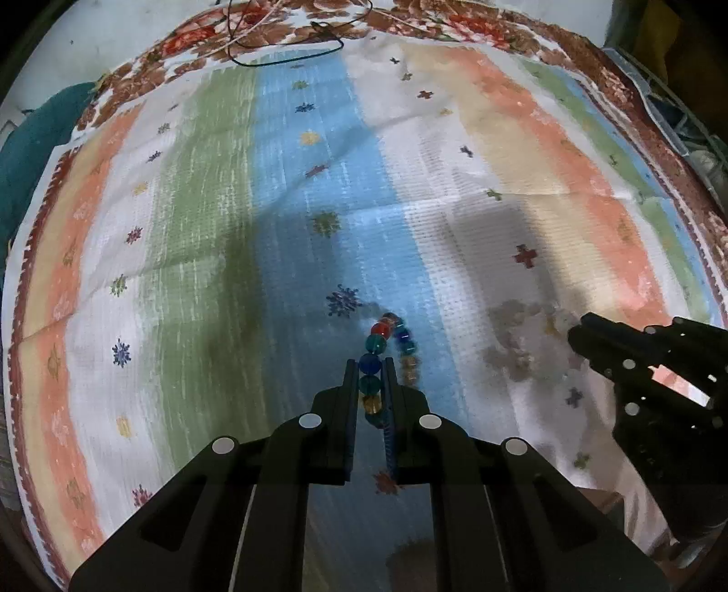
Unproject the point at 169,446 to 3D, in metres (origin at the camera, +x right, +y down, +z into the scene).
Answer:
(-0.135, 0.099, 0.135)

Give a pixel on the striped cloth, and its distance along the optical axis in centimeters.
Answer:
[282,191], 20.8 centimeters

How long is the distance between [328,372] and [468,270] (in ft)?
0.384

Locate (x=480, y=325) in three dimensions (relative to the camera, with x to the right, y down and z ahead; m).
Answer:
(0.074, 0.017, 0.175)

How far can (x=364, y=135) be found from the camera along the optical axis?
23.3 cm

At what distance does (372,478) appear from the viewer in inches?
5.64

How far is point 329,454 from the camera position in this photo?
2.55 inches

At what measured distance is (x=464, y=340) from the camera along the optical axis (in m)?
0.172

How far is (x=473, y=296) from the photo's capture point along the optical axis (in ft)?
0.596

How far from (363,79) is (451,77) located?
5.26 inches

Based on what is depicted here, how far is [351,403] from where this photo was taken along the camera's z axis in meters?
0.088

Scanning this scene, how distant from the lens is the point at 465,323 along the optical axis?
0.176 metres

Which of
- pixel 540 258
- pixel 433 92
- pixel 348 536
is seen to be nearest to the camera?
pixel 348 536

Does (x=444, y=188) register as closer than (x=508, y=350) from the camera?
No

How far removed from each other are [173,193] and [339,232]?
17.6cm

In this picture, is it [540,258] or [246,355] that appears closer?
[246,355]

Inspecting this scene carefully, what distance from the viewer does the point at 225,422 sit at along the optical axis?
14.7 cm
